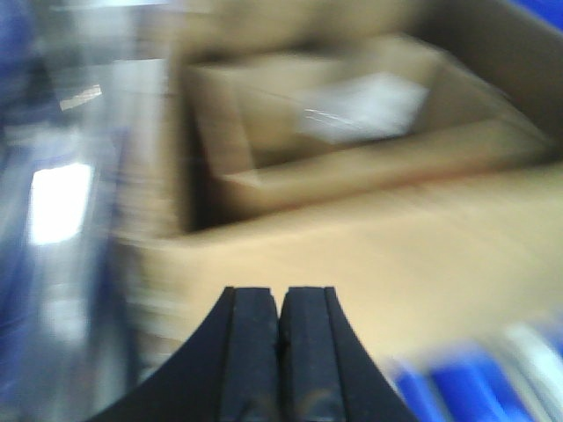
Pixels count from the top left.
How far does pixel (383, 273) lie from the point of view of this shot? A rough figure will do. Spell it out. Answer: twenty-nine centimetres
Which one is farther, camera-wise: pixel (486, 40) or pixel (450, 264)? Answer: pixel (486, 40)
Say which is more distant from the camera: pixel (533, 258) or pixel (243, 357). Answer: pixel (533, 258)
Pixel (526, 264) or pixel (254, 98), which one's closer? Answer: pixel (526, 264)
How far are pixel (450, 264) and pixel (526, 264) from each other? A rough figure will do. Spell it out. Answer: seven centimetres
